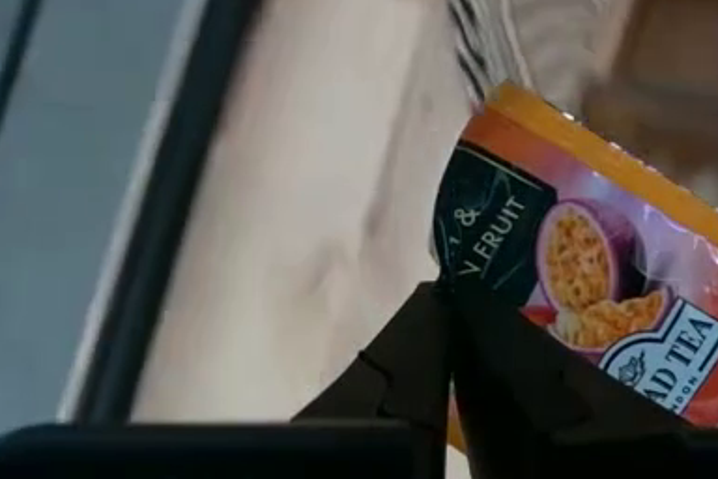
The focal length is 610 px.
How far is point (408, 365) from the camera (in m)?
0.072
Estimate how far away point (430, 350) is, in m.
0.076
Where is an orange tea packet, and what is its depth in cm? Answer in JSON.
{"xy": [646, 279], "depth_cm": 10.6}
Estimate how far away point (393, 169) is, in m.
0.277
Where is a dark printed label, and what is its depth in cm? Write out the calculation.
Pixel: (496, 201)
Edges: (436, 206), (534, 239)
Size in the image = sqrt((534 - 436)^2 + (239 - 206)^2) = 103 px
Real size: about 1.8 cm
Depth = focal length * real size / size in the image = 610 * 1.8 / 103 = 10.7 cm
